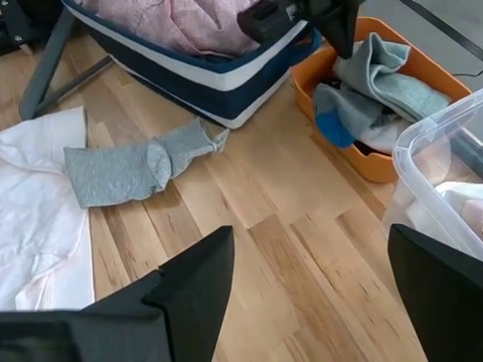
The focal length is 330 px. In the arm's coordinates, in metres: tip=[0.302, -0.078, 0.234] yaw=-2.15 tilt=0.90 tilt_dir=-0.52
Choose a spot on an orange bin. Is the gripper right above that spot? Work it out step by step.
Orange bin: at (374, 165)
Going straight down, the gripper lands at: (313, 329)
Offset right in the picture ≈ 0.074 m
Offset up in the picture ≈ 0.166 m
Picture right, in the arm's axes = (cos(yaw), sin(yaw)) = (cos(-2.15), sin(-2.15)) = (-0.547, -0.837)
Picture up, in the arm's axes = (-sin(yaw), cos(yaw)) = (0.837, -0.547)
Move = offset right * picture right + offset up * picture up = 0.074 * (-0.547, -0.837) + 0.166 * (0.837, -0.547) = (0.098, -0.153) m
New position = tip + move = (0.302, -0.078) + (0.098, -0.153) = (0.400, -0.231) m
Length of the move = sqrt(0.098^2 + (-0.153)^2) = 0.182 m
Lined up (within 0.02 m)? 0.182 >= 0.02, so no
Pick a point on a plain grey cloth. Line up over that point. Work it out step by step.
Plain grey cloth: at (365, 71)
Going straight down, the gripper lands at: (313, 329)
Offset right in the picture ≈ 0.067 m
Offset up in the picture ≈ 0.255 m
Picture right, in the arm's axes = (cos(yaw), sin(yaw)) = (cos(-2.15), sin(-2.15)) = (-0.547, -0.837)
Picture up, in the arm's axes = (-sin(yaw), cos(yaw)) = (0.837, -0.547)
Move = offset right * picture right + offset up * picture up = 0.067 * (-0.547, -0.837) + 0.255 * (0.837, -0.547) = (0.177, -0.196) m
New position = tip + move = (0.302, -0.078) + (0.177, -0.196) = (0.479, -0.274) m
Length of the move = sqrt(0.177^2 + (-0.196)^2) = 0.264 m
Lined up to begin with (within 0.02 m)? 0.264 >= 0.02, so no
